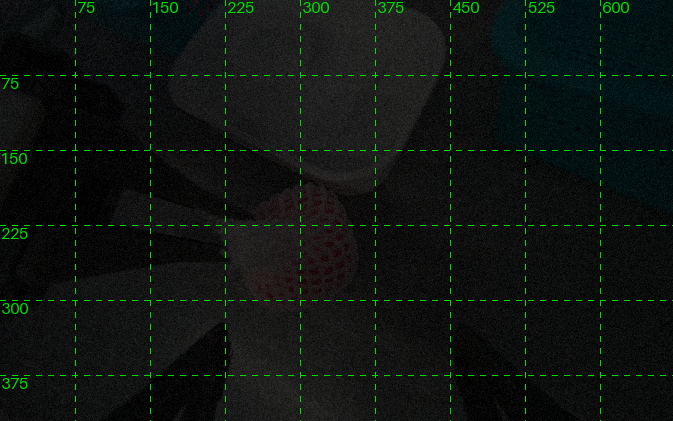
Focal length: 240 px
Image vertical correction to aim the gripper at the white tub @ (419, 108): up
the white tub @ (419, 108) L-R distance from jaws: 5.9 cm right
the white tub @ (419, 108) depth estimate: 17.7 cm
